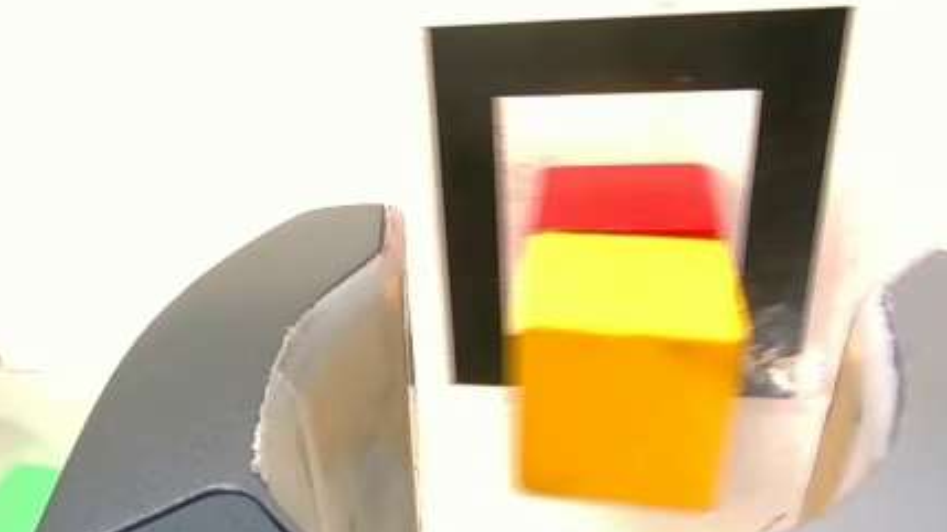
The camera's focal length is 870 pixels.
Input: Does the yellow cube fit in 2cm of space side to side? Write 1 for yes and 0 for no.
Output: 0
